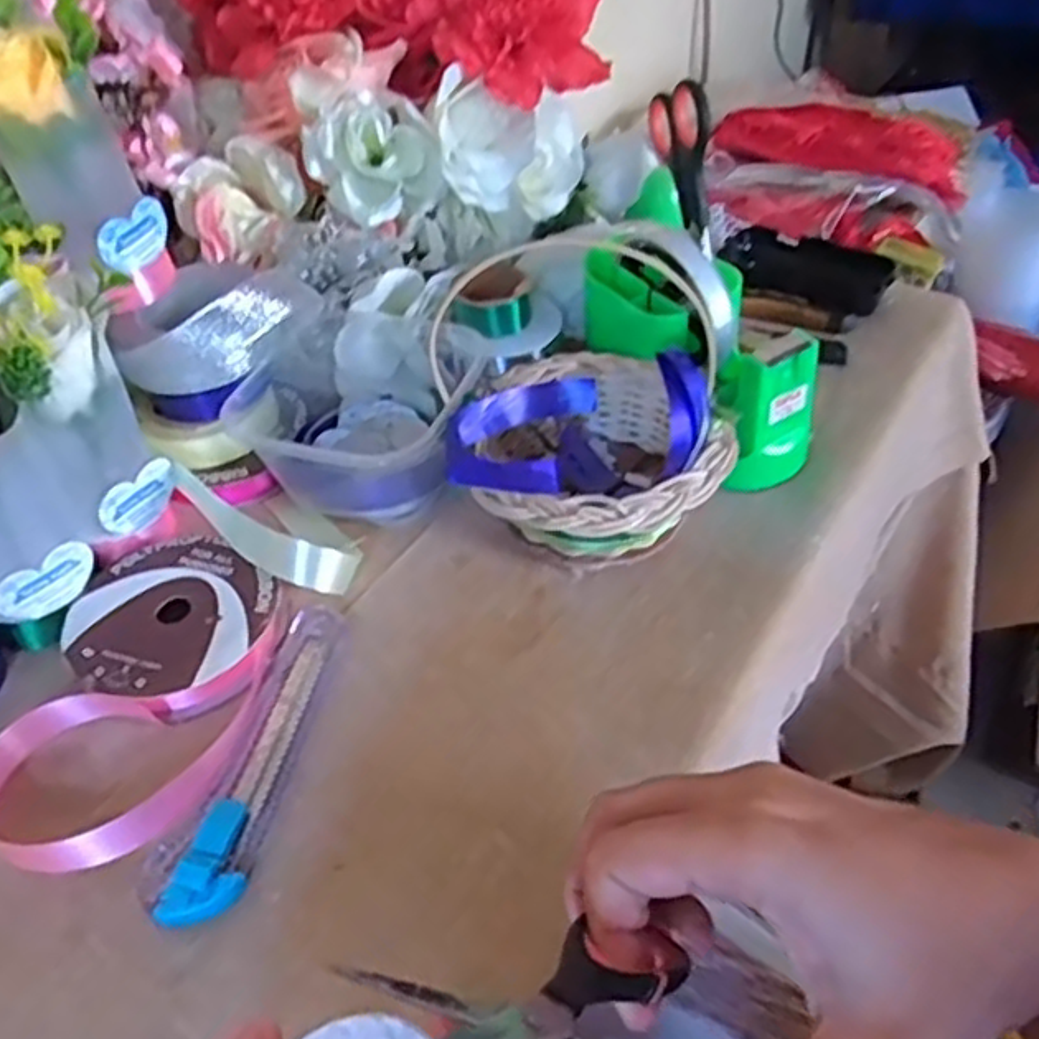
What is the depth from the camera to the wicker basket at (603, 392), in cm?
48.1
